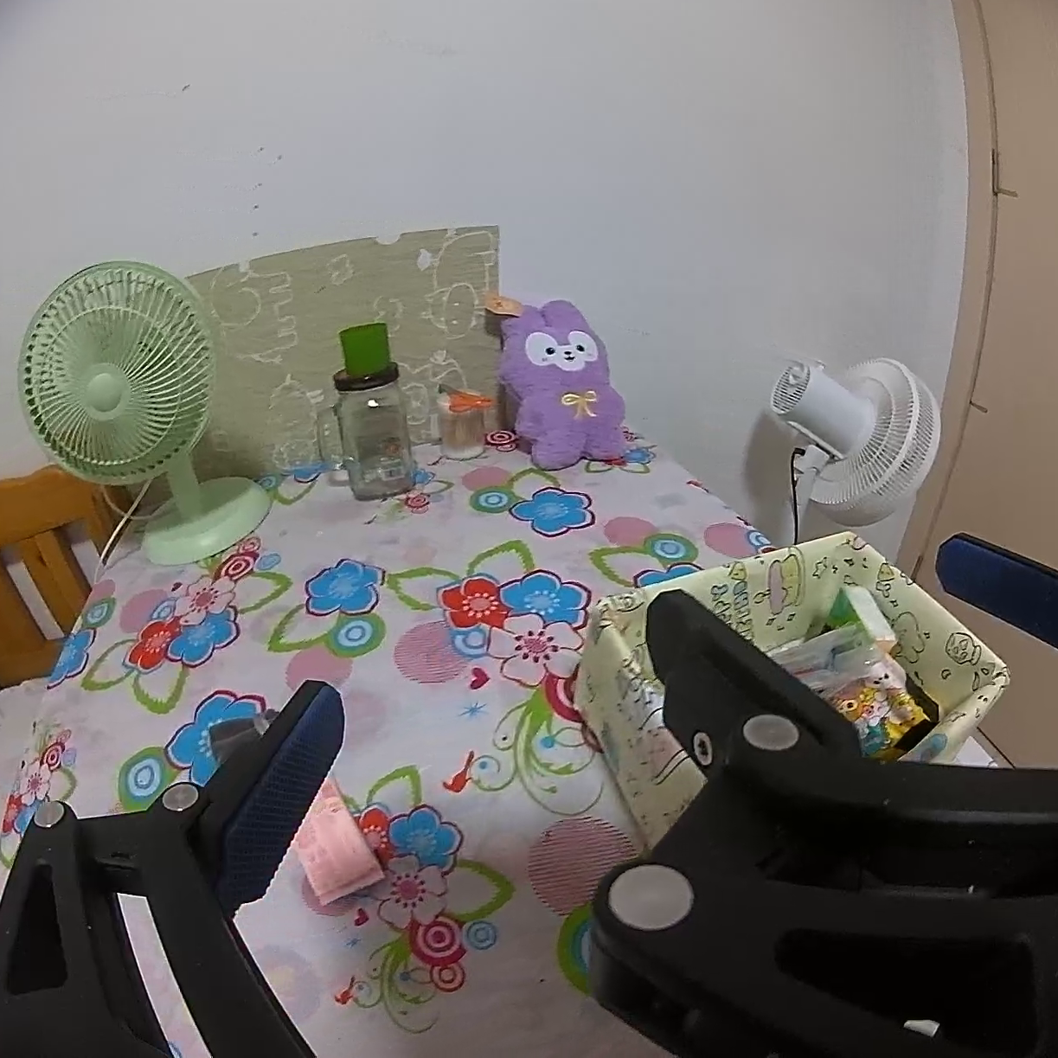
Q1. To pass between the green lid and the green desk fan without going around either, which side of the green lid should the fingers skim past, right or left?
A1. left

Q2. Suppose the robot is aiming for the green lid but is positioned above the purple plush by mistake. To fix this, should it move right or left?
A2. left

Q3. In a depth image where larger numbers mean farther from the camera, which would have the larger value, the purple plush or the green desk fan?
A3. the purple plush

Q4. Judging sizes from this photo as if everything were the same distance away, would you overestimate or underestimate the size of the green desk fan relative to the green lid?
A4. overestimate

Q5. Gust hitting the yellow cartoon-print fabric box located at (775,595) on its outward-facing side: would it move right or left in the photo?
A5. left

